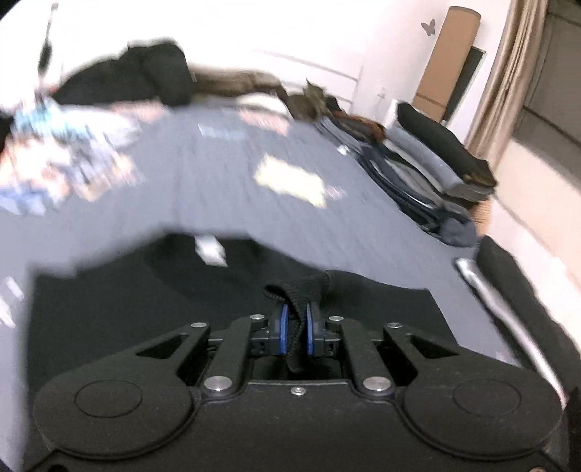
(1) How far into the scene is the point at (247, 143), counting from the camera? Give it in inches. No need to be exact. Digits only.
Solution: 33
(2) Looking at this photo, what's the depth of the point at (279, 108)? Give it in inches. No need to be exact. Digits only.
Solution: 50
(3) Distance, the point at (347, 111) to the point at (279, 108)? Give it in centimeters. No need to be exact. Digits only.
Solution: 64
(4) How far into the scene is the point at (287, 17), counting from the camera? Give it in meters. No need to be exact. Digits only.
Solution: 1.17
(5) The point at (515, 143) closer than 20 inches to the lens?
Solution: nope
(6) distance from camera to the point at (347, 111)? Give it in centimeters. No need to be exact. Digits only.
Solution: 169
